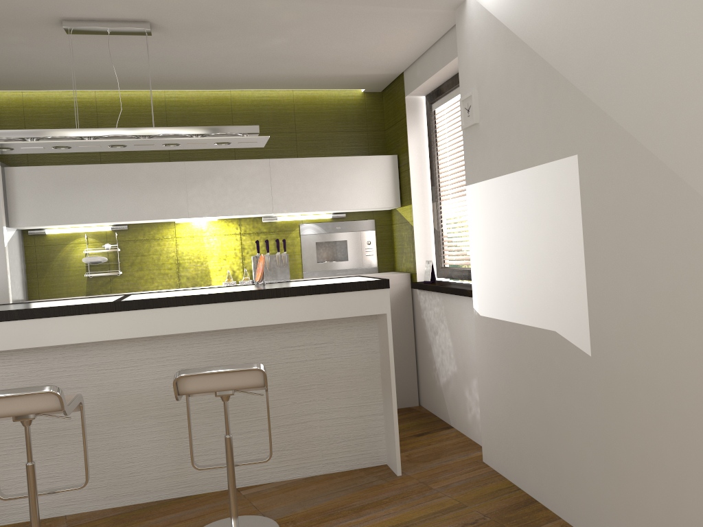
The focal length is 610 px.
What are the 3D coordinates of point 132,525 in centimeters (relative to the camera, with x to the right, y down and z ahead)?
(-111, 133, 308)

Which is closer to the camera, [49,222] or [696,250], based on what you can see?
[696,250]

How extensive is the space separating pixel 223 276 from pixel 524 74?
3.02 metres

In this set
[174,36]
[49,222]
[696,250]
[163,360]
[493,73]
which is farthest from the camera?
[49,222]

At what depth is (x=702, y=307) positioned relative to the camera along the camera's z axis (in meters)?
1.95

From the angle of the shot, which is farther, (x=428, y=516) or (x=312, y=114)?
(x=312, y=114)

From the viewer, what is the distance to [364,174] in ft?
16.3

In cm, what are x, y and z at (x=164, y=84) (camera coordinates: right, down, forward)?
(-143, -137, 466)

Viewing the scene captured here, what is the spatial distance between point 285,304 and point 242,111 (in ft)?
7.66

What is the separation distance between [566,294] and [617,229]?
0.45 meters

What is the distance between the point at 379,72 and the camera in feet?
15.5

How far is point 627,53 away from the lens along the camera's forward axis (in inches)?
86.3

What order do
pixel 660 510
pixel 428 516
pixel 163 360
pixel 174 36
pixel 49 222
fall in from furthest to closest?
pixel 49 222, pixel 174 36, pixel 163 360, pixel 428 516, pixel 660 510

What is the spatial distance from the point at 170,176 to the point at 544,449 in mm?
3232

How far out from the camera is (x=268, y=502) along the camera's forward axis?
3246mm

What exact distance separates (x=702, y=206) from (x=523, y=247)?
1115 millimetres

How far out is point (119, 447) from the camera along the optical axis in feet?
10.9

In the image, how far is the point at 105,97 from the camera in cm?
479

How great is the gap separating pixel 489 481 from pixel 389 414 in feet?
2.15

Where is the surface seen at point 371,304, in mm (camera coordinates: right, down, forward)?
(115, 231, 3445)

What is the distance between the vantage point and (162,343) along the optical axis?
11.1ft

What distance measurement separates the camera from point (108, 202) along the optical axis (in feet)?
14.7

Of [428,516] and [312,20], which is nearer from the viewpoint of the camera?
[428,516]
